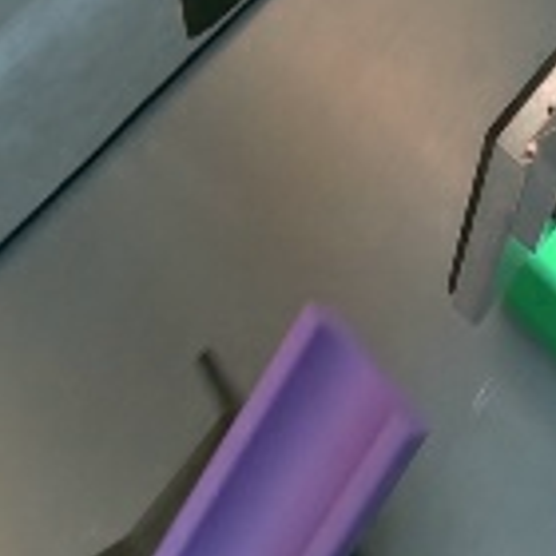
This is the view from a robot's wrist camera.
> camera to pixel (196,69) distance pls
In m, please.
~0.446 m
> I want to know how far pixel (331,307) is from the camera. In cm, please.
~37.6 cm
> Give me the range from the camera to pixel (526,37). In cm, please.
~42.4 cm
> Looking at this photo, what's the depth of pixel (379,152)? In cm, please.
~40.7 cm
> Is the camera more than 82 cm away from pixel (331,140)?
no
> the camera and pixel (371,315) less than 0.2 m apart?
no
